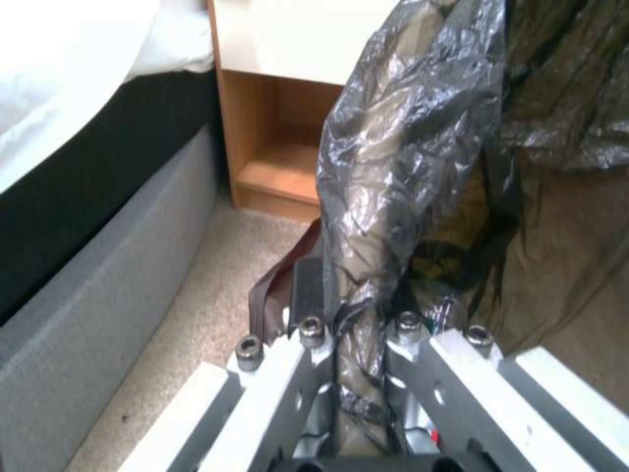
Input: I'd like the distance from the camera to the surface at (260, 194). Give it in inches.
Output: roughly 32.8 in
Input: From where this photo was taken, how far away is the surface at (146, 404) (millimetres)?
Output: roughly 501 mm
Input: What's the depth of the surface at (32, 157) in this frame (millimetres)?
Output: roughly 297 mm
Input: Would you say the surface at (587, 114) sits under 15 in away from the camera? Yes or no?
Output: yes
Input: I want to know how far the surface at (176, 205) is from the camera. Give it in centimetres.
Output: roughly 56.3 cm
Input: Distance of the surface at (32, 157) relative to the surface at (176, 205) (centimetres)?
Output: roughly 26.8 cm
